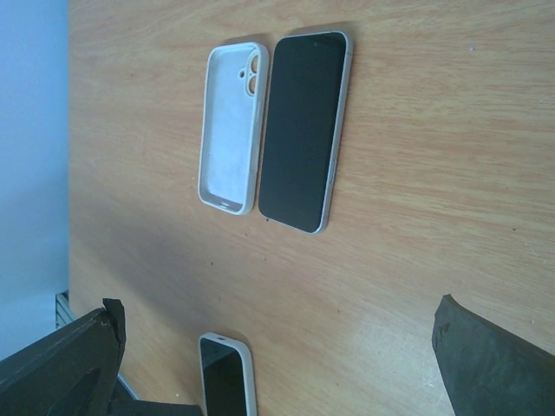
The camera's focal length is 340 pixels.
Check whether the white case at (238, 346) lies right of the TCP.

no

how much to nudge the hand left or right for the phone case at (234, 99)
Answer in inches.

1.6 inches to the left

How far does the hand have to reach forward to get level with the white case at (238, 346)? Answer in inches.

6.6 inches

Given the gripper's current pointing direction, how far ahead of the fingertips is the phone case at (234, 99)? Answer in inches.

10.2 inches

